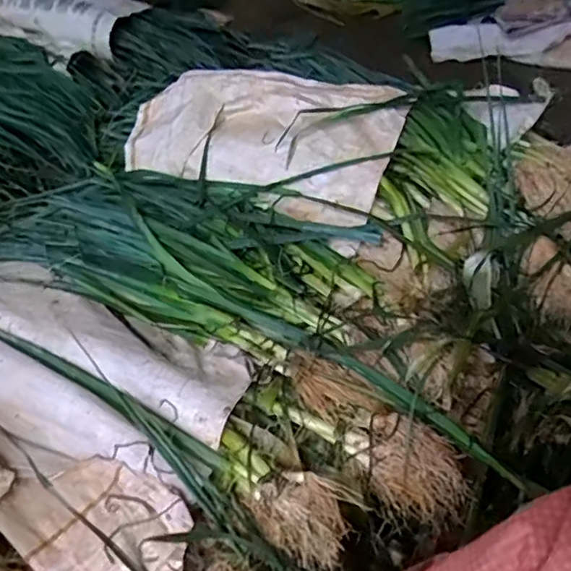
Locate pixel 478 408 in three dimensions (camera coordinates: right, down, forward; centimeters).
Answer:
(24.2, 15.5, 71.0)

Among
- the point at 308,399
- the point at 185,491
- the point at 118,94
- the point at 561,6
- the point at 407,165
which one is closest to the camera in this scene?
the point at 185,491

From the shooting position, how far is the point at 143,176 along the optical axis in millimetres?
956

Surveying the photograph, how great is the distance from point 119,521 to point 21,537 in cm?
9.5

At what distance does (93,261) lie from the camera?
82.0cm

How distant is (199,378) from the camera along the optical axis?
0.632 metres

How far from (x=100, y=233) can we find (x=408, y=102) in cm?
51.8

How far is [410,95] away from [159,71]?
648mm

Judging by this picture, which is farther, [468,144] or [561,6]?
[561,6]

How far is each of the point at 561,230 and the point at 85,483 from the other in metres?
0.697

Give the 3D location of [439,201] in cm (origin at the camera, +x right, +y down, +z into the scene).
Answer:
(22.7, -12.4, 83.5)

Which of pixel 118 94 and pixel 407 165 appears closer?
pixel 407 165

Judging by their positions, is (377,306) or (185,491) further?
(377,306)

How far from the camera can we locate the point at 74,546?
0.529 metres

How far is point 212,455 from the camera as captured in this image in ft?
1.892

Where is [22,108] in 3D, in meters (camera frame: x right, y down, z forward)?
(-0.536, -0.362, 1.155)

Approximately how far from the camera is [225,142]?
35.71 inches

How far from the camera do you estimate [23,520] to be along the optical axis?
554 millimetres

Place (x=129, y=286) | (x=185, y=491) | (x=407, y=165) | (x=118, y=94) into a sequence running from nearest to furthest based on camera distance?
(x=185, y=491) → (x=129, y=286) → (x=407, y=165) → (x=118, y=94)

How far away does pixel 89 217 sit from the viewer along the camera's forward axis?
33.93 inches

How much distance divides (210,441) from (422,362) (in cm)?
25.0

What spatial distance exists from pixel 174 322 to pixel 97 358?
0.107 m

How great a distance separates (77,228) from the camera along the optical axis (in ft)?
2.825
